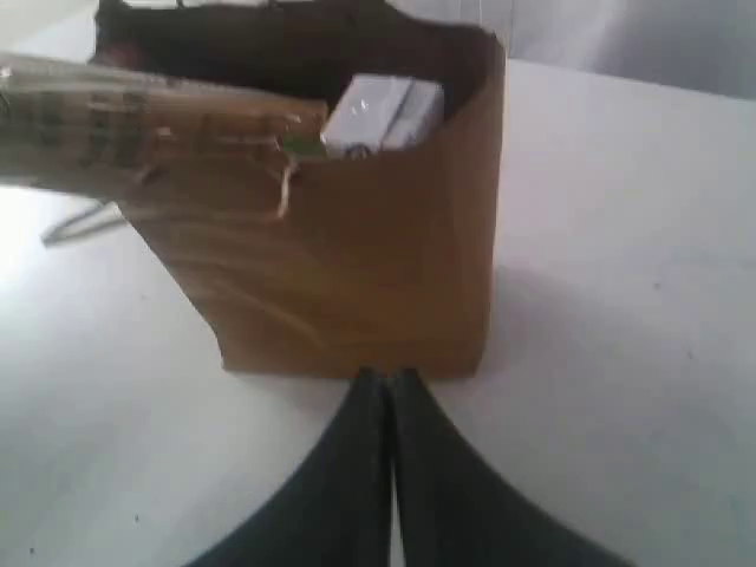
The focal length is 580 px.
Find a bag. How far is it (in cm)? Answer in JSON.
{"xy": [369, 274], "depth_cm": 31.6}
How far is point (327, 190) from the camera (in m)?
0.26
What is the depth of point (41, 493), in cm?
42.4
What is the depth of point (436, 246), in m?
0.29
